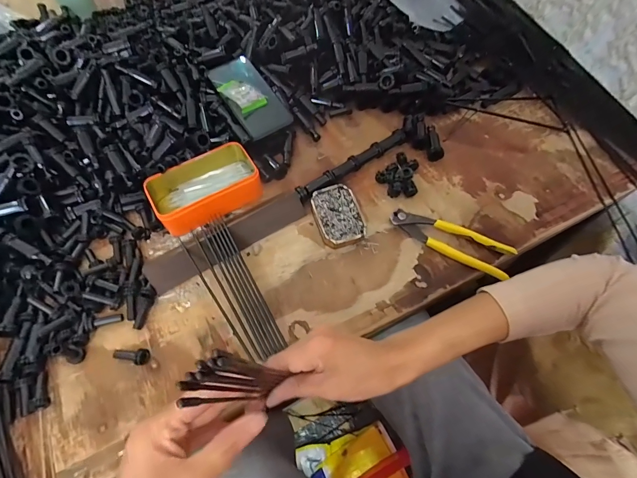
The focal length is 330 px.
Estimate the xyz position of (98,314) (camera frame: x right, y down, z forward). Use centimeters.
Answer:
(-26.8, 9.2, 40.7)

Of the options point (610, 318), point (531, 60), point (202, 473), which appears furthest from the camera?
point (531, 60)

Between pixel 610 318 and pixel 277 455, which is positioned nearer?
pixel 610 318

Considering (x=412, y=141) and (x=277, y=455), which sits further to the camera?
(x=412, y=141)

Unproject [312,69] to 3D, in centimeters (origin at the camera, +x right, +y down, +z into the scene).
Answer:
(-1.0, -28.5, 55.9)

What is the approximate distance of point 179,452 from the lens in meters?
0.226

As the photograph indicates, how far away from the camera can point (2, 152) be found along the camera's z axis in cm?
44.2

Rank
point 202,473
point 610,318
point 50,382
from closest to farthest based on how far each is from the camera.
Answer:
1. point 202,473
2. point 610,318
3. point 50,382

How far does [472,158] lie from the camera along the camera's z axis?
49.8 cm

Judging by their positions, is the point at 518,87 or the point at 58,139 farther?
the point at 518,87

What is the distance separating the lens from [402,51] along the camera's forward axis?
0.580m

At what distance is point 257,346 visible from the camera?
1.210 feet

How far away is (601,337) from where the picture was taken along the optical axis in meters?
0.289

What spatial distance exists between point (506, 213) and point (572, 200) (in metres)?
0.103

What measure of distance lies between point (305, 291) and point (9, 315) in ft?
1.144

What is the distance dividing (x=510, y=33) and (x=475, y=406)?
0.592 meters

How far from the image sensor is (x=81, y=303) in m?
0.403

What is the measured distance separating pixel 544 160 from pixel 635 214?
0.207 metres

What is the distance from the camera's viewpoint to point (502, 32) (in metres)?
0.573

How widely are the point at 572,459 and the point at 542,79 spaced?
0.692 metres

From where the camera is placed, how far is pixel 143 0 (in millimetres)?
697

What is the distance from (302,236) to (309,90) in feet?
0.857

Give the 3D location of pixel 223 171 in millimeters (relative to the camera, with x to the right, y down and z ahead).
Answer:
(-143, -102, 501)
